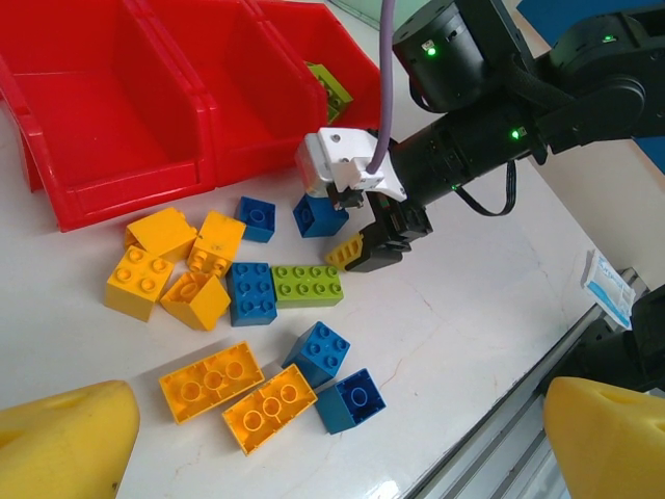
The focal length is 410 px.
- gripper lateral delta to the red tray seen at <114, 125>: Left 19.7cm
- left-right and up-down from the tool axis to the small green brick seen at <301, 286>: Left 2.9cm / down 10.5cm
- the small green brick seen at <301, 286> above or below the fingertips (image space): Above
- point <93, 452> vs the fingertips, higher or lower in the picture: Lower
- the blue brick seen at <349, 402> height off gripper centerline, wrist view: Down 15.4cm
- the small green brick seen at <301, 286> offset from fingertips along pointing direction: 22.7cm
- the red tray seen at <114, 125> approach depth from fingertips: 30.1cm
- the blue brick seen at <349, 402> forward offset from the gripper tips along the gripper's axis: 14.7cm
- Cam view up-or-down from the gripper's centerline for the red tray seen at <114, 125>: Up
